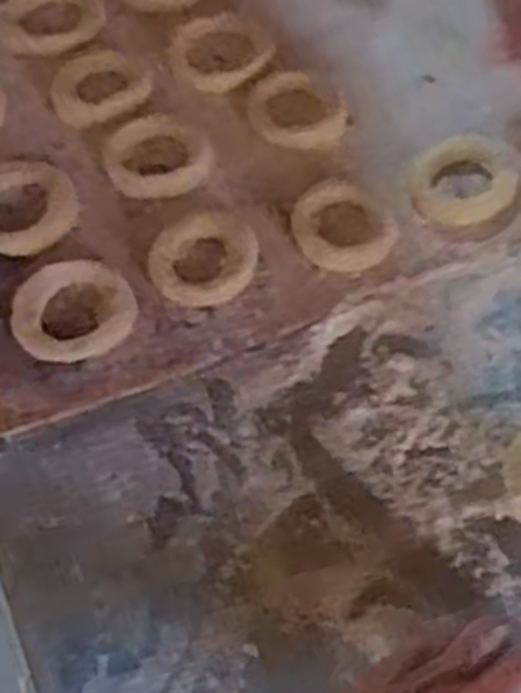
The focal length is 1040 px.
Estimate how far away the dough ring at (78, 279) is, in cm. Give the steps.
Endpoints: (10, 313), (138, 313)
True span ≈ 6.8 cm
Span in pixels = 138 - 10 = 128 px
Distance = focal length × true span / span in pixels = 1040 × 6.8 / 128 = 55.2 cm
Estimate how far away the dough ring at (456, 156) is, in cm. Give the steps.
Endpoints: (407, 181), (519, 181)
True span ≈ 6.6 cm
Span in pixels = 519 - 407 = 112 px
Distance = focal length × true span / span in pixels = 1040 × 6.6 / 112 = 61.3 cm
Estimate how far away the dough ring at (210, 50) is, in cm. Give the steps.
Endpoints: (168, 53), (274, 53)
True span ≈ 6.7 cm
Span in pixels = 274 - 168 = 106 px
Distance = focal length × true span / span in pixels = 1040 × 6.7 / 106 = 65.7 cm
